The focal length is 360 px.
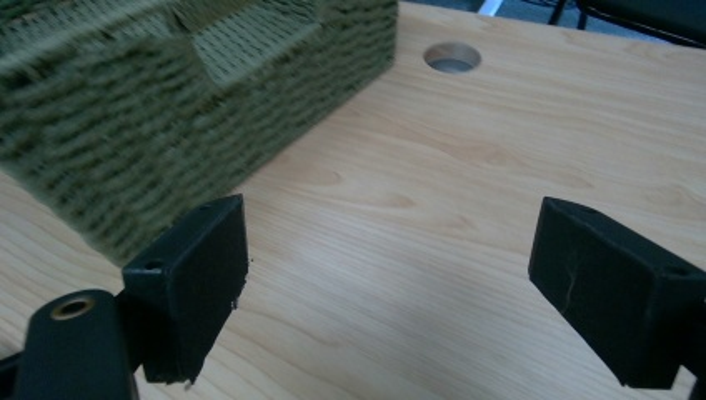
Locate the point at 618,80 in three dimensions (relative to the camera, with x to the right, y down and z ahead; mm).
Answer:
(209, -93, 281)

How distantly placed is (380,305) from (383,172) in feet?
0.294

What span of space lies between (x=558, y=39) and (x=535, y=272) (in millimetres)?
315

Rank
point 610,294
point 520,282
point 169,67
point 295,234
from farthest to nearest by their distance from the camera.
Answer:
point 295,234
point 520,282
point 169,67
point 610,294

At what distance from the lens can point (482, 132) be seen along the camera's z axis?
254 mm

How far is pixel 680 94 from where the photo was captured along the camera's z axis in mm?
268

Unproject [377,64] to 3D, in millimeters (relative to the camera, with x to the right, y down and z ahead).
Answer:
(20, -109, 290)

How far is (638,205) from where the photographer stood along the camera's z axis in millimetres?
210

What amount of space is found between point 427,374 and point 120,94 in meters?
0.181

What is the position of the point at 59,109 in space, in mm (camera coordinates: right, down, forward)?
(-113, -35, 138)

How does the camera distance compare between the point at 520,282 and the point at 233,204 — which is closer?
the point at 233,204

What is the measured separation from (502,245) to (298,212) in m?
0.118

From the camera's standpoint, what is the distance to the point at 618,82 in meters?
0.281

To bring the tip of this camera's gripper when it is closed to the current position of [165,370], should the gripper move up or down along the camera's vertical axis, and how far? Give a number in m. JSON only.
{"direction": "down", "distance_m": 0.024}

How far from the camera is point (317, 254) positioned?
204mm

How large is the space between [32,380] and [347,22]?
24.2cm

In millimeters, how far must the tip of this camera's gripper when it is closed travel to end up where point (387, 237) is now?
97

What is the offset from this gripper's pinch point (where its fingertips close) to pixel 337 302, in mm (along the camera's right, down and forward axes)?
(-17, 46, 73)

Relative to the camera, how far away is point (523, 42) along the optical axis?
1.060 ft

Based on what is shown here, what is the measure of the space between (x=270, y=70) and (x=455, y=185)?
0.131 m

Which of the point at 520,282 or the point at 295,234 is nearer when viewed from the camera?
the point at 520,282

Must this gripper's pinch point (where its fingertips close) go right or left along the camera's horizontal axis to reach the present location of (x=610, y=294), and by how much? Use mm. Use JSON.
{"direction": "right", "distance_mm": 41}

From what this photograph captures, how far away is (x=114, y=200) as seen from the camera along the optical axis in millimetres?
174

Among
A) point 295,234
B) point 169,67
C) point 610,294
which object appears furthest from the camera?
point 295,234

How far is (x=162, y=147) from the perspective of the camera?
0.180 metres

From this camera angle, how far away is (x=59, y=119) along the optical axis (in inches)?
5.50

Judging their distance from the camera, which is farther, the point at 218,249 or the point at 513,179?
the point at 513,179
